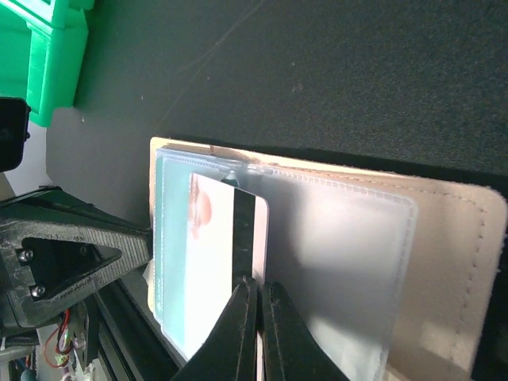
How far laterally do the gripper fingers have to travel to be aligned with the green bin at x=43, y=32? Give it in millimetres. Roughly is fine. left by 180
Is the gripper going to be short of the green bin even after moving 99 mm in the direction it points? Yes
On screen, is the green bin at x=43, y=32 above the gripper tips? Yes
